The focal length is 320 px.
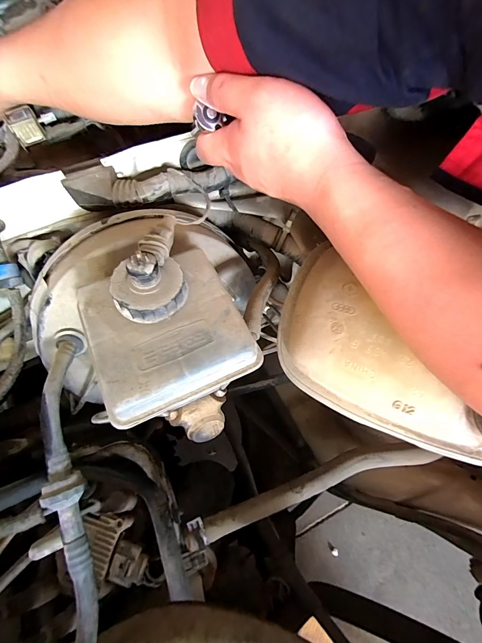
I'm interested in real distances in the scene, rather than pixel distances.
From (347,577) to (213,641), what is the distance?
0.79m

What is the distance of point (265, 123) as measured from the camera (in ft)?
0.66

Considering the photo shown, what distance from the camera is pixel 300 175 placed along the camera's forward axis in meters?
0.21

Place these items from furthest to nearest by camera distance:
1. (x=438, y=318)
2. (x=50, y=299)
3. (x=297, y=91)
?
(x=50, y=299) → (x=297, y=91) → (x=438, y=318)

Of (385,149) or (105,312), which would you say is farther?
(385,149)

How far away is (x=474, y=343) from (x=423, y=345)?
29 millimetres

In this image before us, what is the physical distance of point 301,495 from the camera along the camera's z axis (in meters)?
0.34

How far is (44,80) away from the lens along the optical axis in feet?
0.94

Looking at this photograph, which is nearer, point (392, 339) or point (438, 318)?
point (438, 318)

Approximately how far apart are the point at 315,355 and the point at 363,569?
90.8 cm

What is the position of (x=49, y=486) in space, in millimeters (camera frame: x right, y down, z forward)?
(-128, 110, 211)

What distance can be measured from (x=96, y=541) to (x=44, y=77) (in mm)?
452

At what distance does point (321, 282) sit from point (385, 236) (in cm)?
7.7

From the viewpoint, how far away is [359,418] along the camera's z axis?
236 mm

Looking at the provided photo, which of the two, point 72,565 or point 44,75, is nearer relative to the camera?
point 72,565

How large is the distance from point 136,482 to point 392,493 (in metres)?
0.39

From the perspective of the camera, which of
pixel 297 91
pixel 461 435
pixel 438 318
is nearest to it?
pixel 438 318

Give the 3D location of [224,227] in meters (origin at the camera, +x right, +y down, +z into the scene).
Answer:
(-0.019, -0.112, 0.375)

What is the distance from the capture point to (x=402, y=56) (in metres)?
0.17

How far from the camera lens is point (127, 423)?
0.649 ft

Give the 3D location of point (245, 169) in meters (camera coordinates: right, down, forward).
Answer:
(0.003, -0.115, 0.239)

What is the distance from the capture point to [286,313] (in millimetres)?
268

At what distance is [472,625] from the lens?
77.3 cm
